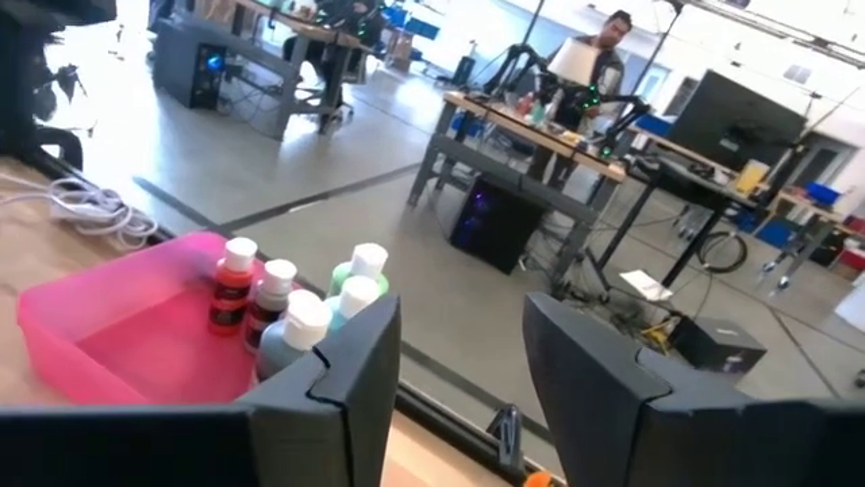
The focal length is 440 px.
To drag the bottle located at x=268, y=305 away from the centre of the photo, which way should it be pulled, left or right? Left.
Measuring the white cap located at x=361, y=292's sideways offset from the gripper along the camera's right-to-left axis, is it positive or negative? Positive.
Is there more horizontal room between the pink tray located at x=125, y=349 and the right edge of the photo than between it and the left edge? Yes.
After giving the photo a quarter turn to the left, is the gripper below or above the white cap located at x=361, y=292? Above.
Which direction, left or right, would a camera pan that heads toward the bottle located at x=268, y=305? Left.
